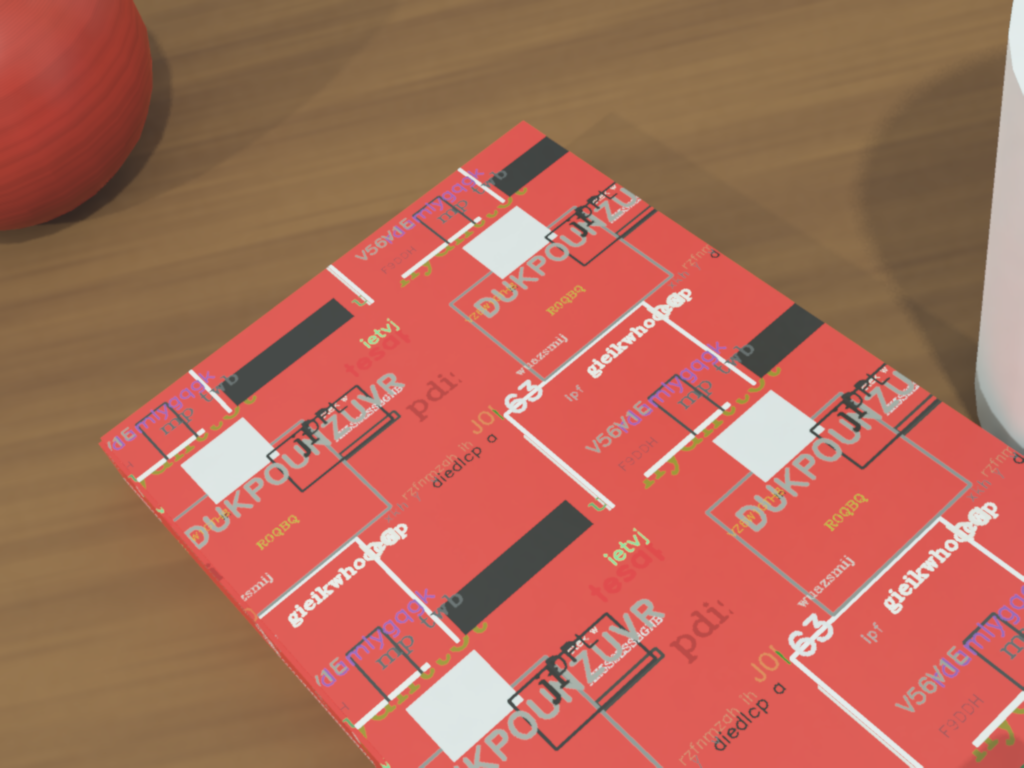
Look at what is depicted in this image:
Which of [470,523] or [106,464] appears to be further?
[106,464]

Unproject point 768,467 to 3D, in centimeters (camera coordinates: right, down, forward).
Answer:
(4.8, 1.6, 28.0)

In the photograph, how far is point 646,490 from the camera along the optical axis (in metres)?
0.282

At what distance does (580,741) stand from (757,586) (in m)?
0.042

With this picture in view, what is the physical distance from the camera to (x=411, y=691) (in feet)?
0.873

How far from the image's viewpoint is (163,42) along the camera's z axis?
0.421 m

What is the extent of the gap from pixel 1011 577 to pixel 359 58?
0.227m

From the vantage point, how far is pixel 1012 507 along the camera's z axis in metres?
0.265

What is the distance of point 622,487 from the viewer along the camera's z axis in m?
0.283

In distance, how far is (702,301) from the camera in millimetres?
307

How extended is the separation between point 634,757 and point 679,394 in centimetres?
7.6

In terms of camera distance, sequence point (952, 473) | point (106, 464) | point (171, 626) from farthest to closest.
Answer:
point (106, 464)
point (171, 626)
point (952, 473)

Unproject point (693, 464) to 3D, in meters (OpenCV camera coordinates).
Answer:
(0.035, 0.015, 0.283)

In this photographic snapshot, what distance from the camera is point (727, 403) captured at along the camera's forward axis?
0.290m

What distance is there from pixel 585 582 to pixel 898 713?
2.36 inches

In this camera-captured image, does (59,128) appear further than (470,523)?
Yes

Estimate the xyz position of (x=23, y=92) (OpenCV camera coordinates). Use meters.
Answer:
(-0.110, -0.066, 0.333)

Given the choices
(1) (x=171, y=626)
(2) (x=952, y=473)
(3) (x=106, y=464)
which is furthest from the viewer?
(3) (x=106, y=464)

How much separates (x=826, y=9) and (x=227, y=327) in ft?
0.559

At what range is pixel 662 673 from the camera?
259mm

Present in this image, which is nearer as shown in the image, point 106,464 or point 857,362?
point 857,362

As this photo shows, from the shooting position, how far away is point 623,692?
25.8cm
